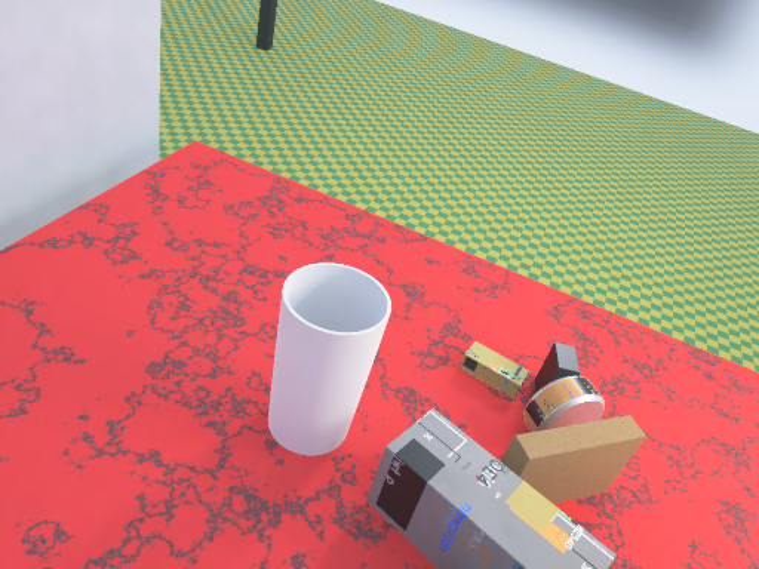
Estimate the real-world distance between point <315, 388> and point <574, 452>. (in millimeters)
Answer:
246 mm
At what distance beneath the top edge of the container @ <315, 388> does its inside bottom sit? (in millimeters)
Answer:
165 mm
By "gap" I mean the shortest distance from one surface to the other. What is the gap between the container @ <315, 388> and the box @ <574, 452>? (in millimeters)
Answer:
145 mm
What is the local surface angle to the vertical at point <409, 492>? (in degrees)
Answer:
0 deg
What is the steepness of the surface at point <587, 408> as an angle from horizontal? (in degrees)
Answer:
89 deg
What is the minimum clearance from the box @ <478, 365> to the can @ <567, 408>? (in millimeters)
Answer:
39 mm
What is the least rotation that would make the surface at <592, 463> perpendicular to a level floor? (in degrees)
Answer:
0 deg
